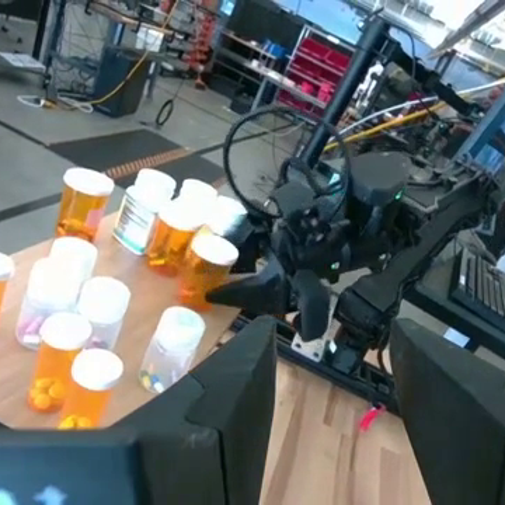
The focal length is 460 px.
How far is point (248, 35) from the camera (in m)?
4.793
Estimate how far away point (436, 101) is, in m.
1.140
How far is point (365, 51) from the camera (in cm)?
103.6
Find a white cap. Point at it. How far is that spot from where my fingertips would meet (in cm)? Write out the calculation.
Where the fingertips would meet: pixel (336, 336), depth: about 11.0 cm
White cap: pixel (98, 366), depth: about 25.5 cm
Ahead = object depth - fingertip depth = 25.5 - 11.0 = 14.5 cm
Right of the fingertips: about -12.0 cm
Down from the fingertips: about 4.3 cm
Total distance = sqrt(ahead^2 + right^2 + down^2) = sqrt(14.5^2 + (-12.0)^2 + 4.3^2) = 19.3 cm
